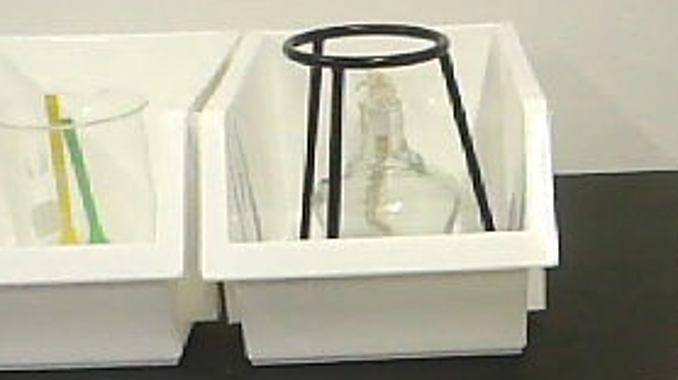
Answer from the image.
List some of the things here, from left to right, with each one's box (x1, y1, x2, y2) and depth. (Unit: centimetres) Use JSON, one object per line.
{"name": "white plastic bin", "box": [198, 24, 558, 363], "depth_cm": 52.9}
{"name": "black metal ring stand", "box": [283, 24, 495, 239], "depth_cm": 60.9}

